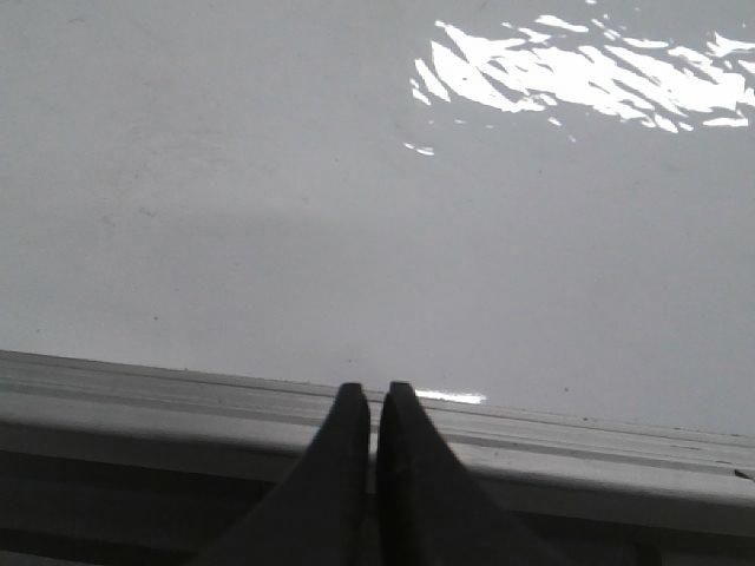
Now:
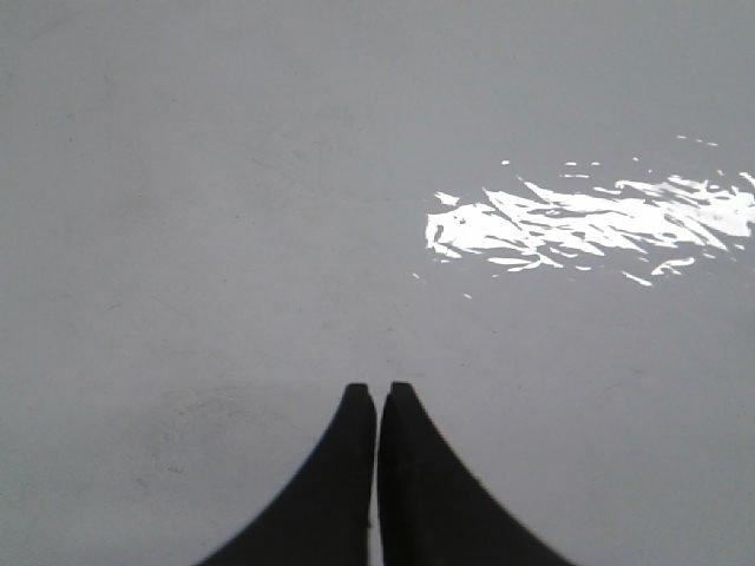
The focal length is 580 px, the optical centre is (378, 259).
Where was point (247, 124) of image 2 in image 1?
out of view
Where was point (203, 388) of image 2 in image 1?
[183, 121]
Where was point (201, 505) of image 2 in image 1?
[176, 246]
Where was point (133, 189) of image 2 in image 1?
out of view
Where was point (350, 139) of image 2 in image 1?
out of view
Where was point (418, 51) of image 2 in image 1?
out of view
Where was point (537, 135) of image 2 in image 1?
out of view
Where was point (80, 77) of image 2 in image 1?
out of view
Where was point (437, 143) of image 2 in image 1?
out of view
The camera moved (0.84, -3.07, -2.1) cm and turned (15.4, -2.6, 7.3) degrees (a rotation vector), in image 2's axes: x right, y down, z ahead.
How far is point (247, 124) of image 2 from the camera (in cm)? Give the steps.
Match in image 1: out of view, so can't triangulate
Depth ≈ 23.9 cm
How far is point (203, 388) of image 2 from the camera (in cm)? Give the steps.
Match in image 1: (183, 121)
Lens distortion: small
With the camera's turn undone = (183, 121) rotated by (-15.4, 2.6, -7.3) degrees = (210, 303)
Disparity in y = 303 − 388 = -85 px
Pixels from centre = 303 − 259 = 44 px
Depth = (focal length × move down − pixels from centre × move ahead) / disparity = (580 × (-3.07) − 44 × (-2.1)) / (-85) = (-1780.6 − (-92.4)) / (-85) = -1688.2 / (-85) = 19.9 cm
